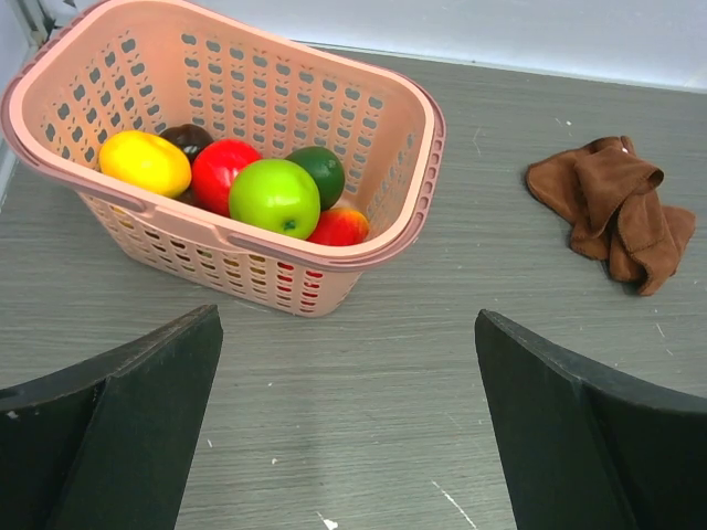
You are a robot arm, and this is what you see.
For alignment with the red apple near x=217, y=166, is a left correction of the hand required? Yep
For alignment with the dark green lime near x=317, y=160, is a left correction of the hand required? Yep
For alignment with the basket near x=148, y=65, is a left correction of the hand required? Yep
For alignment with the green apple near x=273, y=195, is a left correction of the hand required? Yep
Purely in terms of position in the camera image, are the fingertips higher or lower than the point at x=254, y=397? Higher
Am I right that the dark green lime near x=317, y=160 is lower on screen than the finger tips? Nope
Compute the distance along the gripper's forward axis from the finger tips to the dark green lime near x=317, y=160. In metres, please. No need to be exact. 0.26
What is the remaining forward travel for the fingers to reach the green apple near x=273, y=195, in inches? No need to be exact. 7
